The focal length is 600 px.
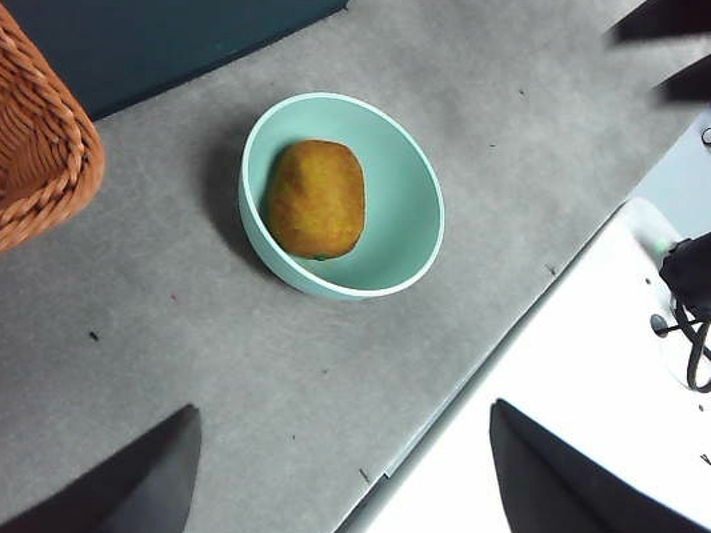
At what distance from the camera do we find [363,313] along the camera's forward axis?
0.37 m

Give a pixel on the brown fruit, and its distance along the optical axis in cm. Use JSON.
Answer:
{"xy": [314, 199], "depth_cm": 32.4}

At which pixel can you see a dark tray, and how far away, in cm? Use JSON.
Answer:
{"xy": [166, 13], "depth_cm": 37.2}

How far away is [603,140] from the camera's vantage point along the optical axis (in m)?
0.54

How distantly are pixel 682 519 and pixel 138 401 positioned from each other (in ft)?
0.85

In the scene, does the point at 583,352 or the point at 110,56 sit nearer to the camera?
the point at 110,56

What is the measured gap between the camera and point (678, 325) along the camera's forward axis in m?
0.49

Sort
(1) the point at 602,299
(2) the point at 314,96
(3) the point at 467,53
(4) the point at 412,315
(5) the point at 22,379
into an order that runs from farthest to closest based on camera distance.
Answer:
1. (3) the point at 467,53
2. (1) the point at 602,299
3. (4) the point at 412,315
4. (2) the point at 314,96
5. (5) the point at 22,379

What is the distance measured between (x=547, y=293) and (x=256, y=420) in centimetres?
24.1

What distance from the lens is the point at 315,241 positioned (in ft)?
1.08

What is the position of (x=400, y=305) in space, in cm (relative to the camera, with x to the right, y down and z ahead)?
(2.9, 2.5, 38.3)

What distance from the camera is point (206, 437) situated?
0.30 metres

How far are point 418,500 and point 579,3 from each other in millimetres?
510

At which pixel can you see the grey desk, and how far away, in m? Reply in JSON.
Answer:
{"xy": [179, 340], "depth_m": 0.310}

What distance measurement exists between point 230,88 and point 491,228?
0.675 feet

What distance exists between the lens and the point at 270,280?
1.139 ft

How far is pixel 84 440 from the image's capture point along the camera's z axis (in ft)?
0.90

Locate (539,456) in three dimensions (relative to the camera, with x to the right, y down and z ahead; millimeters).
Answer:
(29, 30, 96)

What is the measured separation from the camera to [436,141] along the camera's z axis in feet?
1.47

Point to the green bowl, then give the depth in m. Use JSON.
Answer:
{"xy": [407, 251], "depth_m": 0.356}

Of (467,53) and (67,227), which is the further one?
(467,53)
